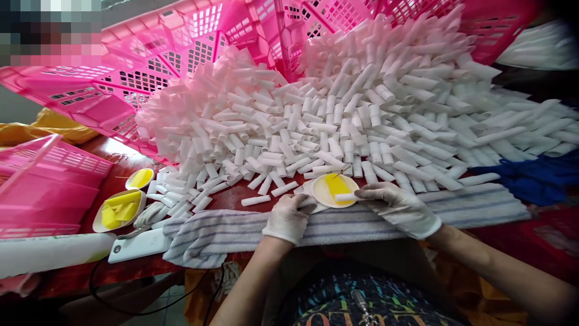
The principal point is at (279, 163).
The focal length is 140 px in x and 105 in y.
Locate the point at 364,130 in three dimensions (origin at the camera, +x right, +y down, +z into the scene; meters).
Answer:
(0.220, -0.115, 0.370)

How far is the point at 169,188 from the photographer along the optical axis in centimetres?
40.6

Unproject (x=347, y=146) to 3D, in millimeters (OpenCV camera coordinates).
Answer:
(166, -58, 350)

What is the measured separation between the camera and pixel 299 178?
1.221 feet

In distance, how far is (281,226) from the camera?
0.249 m

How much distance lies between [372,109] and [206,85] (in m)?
0.428

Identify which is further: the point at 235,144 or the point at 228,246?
the point at 235,144

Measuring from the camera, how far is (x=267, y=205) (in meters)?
0.366

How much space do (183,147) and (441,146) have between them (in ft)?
2.030

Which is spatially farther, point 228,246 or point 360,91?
point 360,91

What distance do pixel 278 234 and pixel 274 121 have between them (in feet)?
1.068

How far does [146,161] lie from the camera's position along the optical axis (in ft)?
1.834

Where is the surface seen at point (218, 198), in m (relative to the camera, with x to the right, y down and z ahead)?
(-0.172, 0.128, 0.396)

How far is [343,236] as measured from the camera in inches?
10.79

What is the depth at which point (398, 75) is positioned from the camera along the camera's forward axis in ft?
1.106

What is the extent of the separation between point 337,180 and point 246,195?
245 millimetres

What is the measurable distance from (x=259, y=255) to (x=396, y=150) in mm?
396

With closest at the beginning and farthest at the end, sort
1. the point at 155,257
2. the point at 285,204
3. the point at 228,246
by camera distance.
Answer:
the point at 285,204
the point at 228,246
the point at 155,257

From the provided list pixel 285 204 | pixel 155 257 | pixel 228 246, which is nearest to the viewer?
pixel 285 204

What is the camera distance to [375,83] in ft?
1.228

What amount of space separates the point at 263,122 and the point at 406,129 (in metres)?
0.345

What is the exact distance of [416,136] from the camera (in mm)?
352

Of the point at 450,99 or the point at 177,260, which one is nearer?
the point at 177,260
